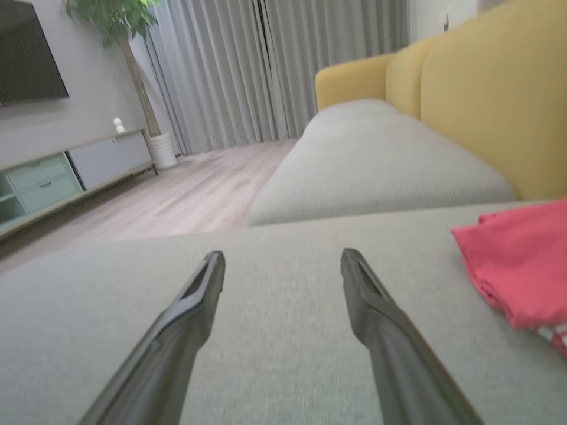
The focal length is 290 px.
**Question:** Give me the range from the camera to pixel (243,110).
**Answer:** 379.5 cm

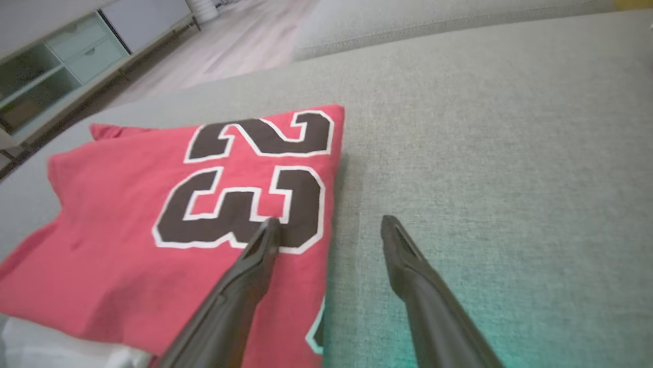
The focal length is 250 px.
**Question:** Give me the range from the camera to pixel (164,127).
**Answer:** 27.3 cm

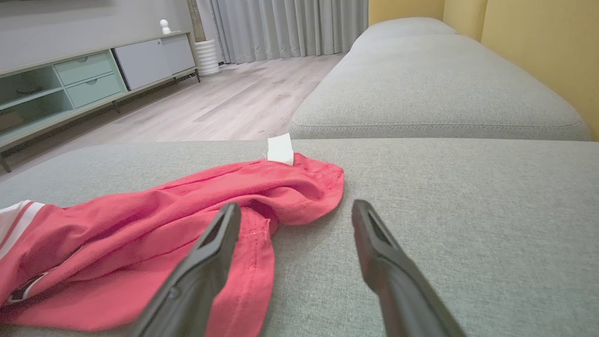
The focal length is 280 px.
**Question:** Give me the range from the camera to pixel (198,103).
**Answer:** 222.6 cm

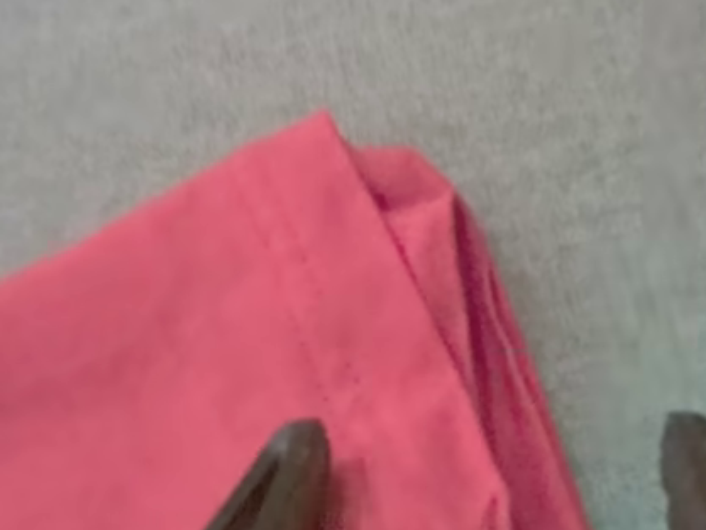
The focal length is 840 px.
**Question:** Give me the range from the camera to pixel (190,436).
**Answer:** 12.0 cm

